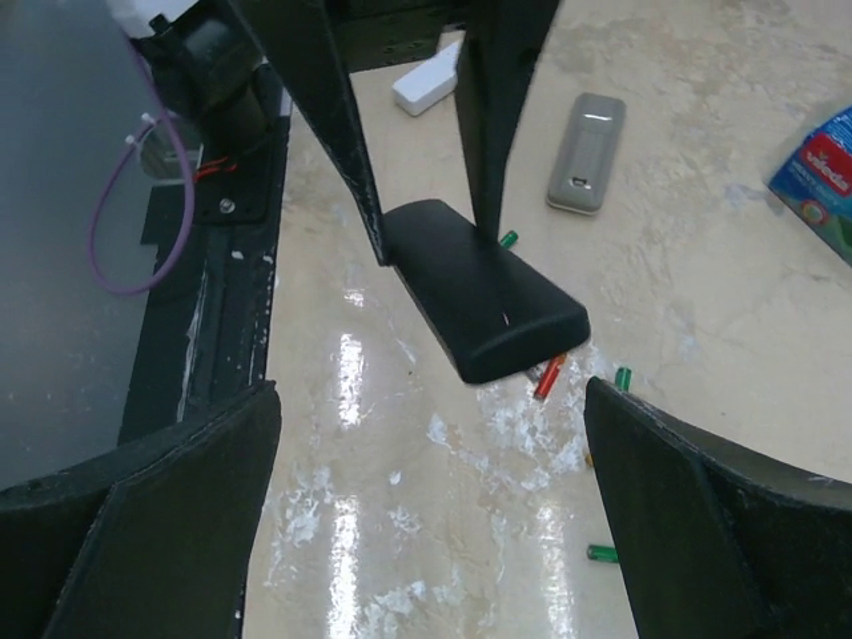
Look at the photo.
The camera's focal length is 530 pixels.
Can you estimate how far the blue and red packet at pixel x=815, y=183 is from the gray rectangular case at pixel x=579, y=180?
18.8 centimeters.
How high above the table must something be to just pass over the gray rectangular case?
2.1 centimeters.
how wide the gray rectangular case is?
4.8 centimeters.
